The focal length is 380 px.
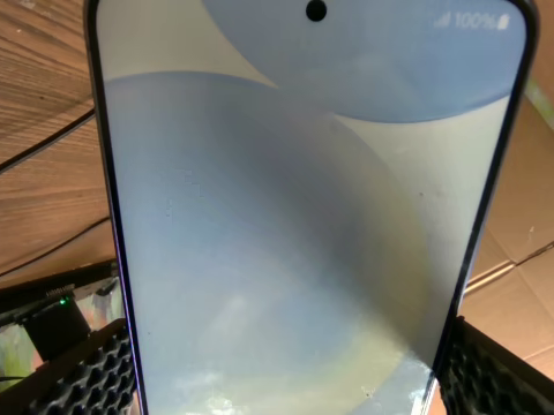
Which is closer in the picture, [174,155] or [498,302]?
[174,155]

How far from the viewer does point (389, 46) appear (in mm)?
65

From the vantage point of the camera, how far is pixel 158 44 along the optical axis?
0.065 meters

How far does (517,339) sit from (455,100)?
97.1 centimetres

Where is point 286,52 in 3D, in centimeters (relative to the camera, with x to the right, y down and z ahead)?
(0.2, -2.7, 6.5)

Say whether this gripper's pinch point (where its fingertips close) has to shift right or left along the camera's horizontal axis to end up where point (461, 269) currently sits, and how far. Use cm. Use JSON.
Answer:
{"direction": "right", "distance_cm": 4.1}

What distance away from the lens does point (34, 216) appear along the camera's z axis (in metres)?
0.316

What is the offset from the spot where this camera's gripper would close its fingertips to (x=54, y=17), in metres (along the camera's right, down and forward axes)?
(-0.099, -0.119, 0.072)

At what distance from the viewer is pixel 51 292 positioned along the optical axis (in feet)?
1.540

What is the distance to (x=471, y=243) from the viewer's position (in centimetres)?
7.9

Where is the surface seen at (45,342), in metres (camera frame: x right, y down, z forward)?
(-0.276, 0.162, 0.444)

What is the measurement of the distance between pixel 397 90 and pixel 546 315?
971 mm

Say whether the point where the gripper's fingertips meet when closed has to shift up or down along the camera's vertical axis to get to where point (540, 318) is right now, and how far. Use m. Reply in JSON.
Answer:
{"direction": "down", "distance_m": 0.212}

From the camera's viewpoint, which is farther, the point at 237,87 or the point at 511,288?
the point at 511,288

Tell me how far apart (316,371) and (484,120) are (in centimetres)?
6.9

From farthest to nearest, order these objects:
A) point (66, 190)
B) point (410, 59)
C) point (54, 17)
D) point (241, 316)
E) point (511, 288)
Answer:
point (511, 288)
point (66, 190)
point (54, 17)
point (241, 316)
point (410, 59)

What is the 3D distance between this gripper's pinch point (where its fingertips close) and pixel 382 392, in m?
0.031

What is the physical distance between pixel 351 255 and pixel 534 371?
38 mm

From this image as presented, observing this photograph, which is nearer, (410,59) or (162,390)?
(410,59)

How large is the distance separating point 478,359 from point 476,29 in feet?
0.198

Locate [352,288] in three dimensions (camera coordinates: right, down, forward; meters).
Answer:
(0.017, 0.018, 0.084)

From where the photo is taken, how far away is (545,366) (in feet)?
2.695

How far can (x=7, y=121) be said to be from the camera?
204 millimetres

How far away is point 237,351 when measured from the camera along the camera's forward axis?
0.300 ft

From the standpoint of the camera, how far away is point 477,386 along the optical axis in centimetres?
6.8

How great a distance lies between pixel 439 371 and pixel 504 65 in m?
0.066

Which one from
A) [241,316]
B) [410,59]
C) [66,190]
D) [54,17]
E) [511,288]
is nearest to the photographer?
[410,59]
